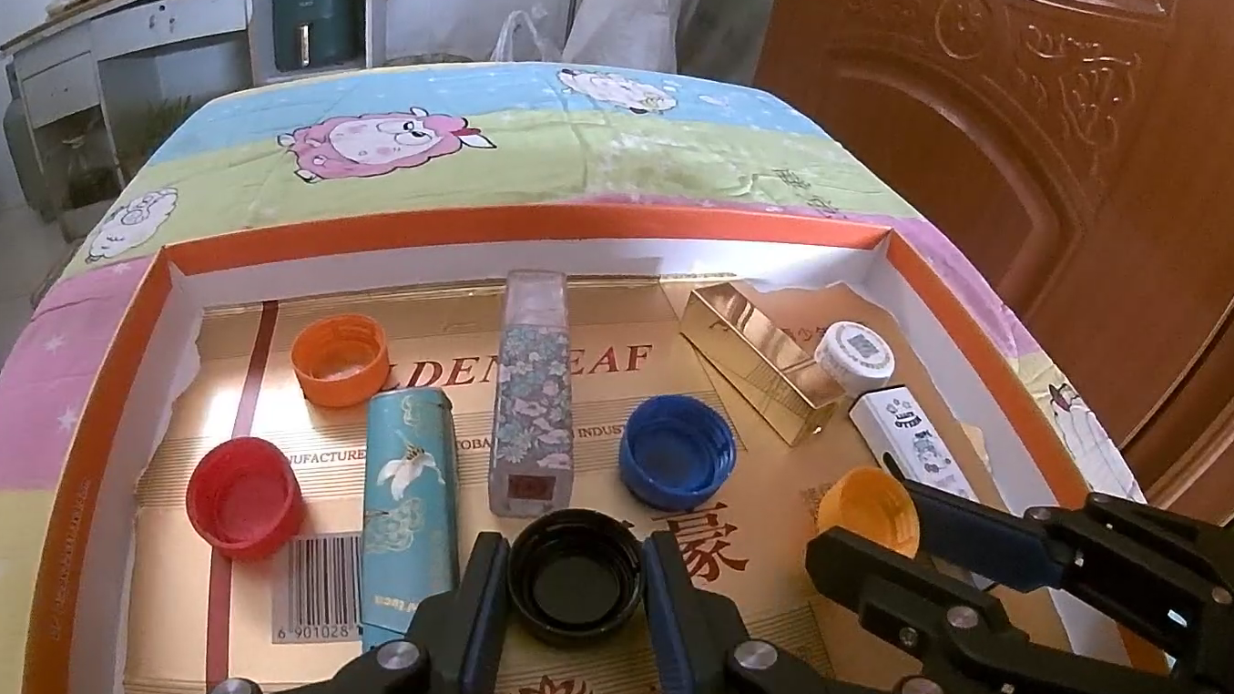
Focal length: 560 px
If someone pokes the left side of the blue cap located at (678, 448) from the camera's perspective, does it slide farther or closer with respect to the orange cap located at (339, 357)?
farther
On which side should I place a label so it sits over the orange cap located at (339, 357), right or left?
left
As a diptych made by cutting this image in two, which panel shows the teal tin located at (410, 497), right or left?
left
